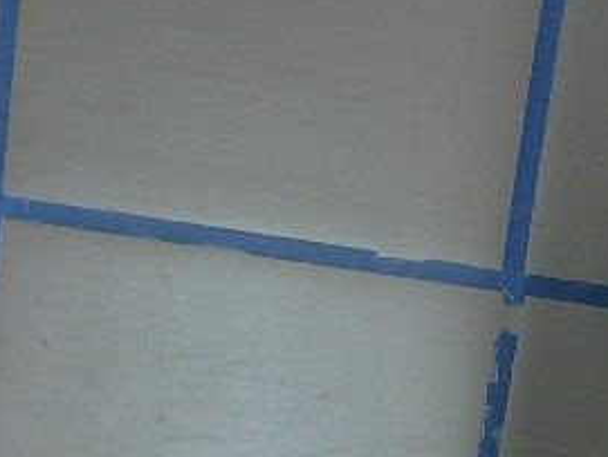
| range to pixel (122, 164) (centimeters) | 49 |
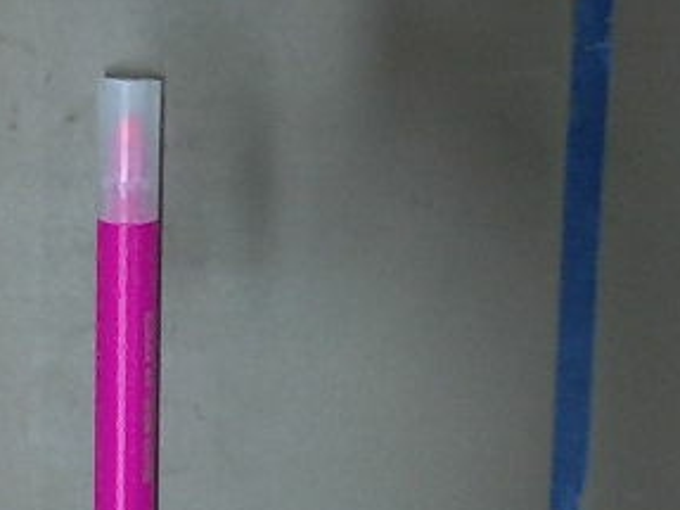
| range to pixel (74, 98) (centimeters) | 28 |
